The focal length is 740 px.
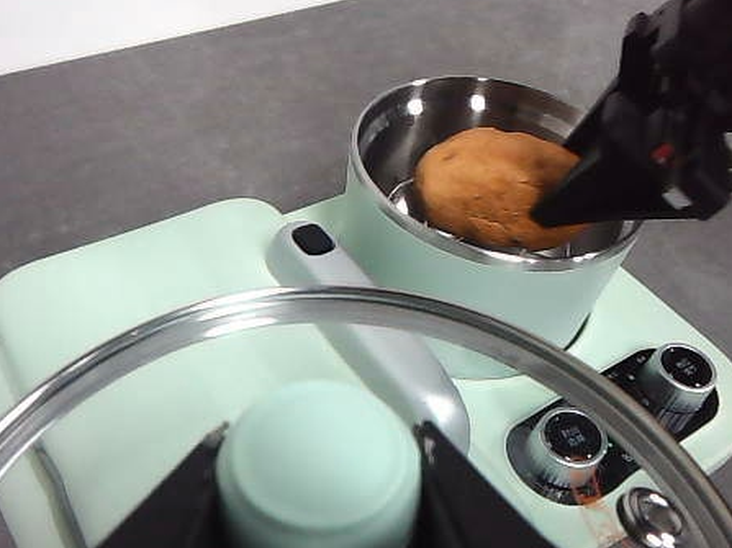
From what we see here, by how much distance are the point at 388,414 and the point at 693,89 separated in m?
0.28

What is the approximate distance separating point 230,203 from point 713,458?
294mm

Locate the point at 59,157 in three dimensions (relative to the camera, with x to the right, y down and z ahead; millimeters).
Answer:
(-237, -90, 564)

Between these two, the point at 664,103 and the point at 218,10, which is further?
the point at 218,10

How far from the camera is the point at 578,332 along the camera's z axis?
1.453 feet

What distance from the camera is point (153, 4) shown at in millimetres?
675

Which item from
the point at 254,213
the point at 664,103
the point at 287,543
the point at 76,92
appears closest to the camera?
the point at 287,543

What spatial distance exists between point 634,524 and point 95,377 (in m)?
0.28

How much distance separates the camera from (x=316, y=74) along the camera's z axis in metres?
0.69

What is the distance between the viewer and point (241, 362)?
0.35 meters

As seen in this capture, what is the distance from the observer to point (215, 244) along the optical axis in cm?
40.6

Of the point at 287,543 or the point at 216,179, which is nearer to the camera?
the point at 287,543

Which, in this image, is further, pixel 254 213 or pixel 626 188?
pixel 254 213

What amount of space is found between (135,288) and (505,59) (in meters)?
0.51

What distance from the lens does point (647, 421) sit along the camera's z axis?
16.5cm

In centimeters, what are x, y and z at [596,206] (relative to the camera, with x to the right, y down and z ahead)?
(11.1, -3.2, 36.8)

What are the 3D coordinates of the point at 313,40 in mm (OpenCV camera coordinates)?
(-52, -232, 734)

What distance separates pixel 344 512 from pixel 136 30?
2.205ft

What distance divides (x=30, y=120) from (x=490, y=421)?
0.44m

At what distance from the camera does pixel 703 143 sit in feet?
1.09

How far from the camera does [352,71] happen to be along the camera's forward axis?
0.70 m

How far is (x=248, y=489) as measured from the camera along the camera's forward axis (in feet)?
0.34

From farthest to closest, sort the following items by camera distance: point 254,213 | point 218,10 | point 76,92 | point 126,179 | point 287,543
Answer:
point 218,10, point 76,92, point 126,179, point 254,213, point 287,543
